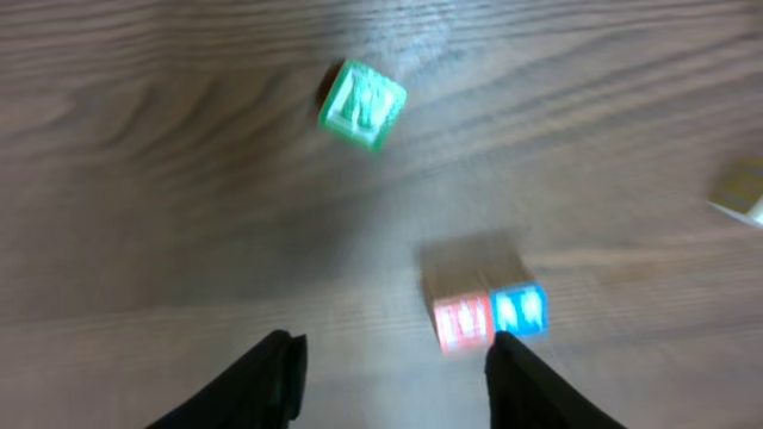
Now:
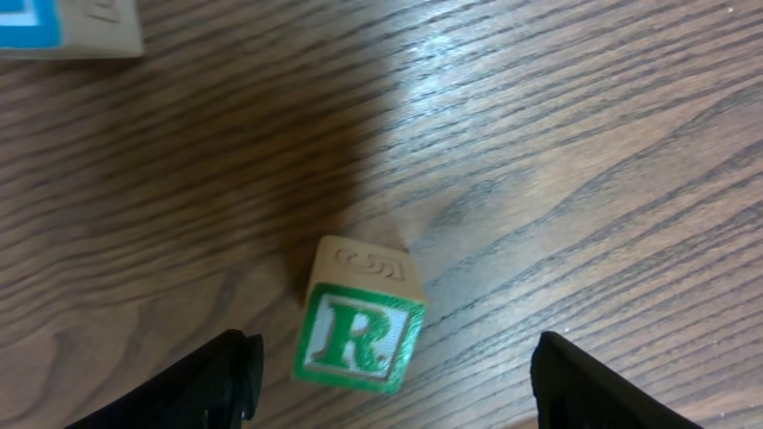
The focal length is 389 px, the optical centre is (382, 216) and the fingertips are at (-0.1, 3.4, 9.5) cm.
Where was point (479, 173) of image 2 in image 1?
[453, 42]
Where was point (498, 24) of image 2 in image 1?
out of view
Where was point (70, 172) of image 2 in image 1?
out of view
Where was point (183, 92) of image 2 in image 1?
out of view
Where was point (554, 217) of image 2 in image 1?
[493, 86]
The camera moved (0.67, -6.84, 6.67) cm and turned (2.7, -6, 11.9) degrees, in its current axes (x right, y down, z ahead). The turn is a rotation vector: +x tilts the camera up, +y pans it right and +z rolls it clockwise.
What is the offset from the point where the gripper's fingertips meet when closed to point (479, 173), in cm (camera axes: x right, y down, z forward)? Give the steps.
In image 1: (453, 42)
Lens distortion: small
Without the rotation = (453, 42) rotated by (-2.7, 6, -11.9) degrees = (458, 45)
Parallax in y = 45 - 173 = -128 px
Pixels from centre = 45 - 216 = -171 px
Depth = (focal length * move down - pixels from centre * move ahead) / parallax = (389 * (-6.84) - (-171) * 6.67) / (-128) = (-2660.76 - (-1140.57)) / (-128) = -1520.19 / (-128) = 11.9 cm
Right of the camera = (x - centre x) * depth / focal length = (479 - 382) * 11.9 / 389 = 3.0 cm
Down from the camera = (y - centre y) * depth / focal length = (173 - 216) * 11.9 / 389 = -1.3 cm
From the fingertips = (right, down, depth) - fingertips = (3.0, -1.3, 11.9) - (-0.1, 3.4, 9.5) = (3.1, -4.7, 2.4) cm
Would the fingertips close on that exact spot? no
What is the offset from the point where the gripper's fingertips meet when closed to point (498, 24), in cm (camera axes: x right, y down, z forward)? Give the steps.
In image 1: out of view, so can't triangulate
Depth by eye: about 10.4 cm
Right of the camera = (x - centre x) * depth / focal length = (498 - 382) * 10.4 / 389 = 3.1 cm
Down from the camera = (y - centre y) * depth / focal length = (24 - 216) * 10.4 / 389 = -5.1 cm
From the fingertips = (right, down, depth) - fingertips = (3.1, -5.1, 10.4) - (-0.1, 3.4, 9.5) = (3.2, -8.5, 0.9) cm
Would the fingertips close on that exact spot? no
